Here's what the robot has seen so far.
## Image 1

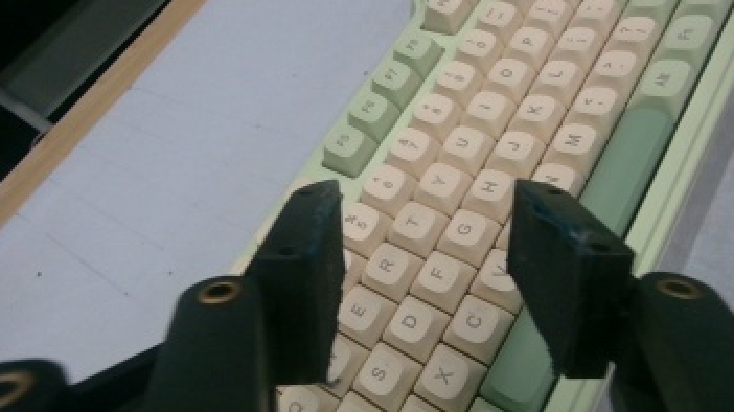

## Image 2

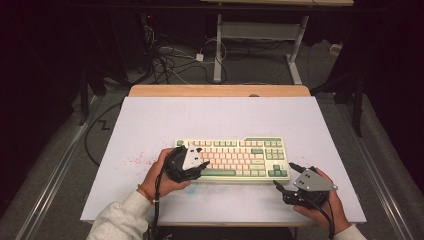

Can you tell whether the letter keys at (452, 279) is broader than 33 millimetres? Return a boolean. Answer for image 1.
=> false
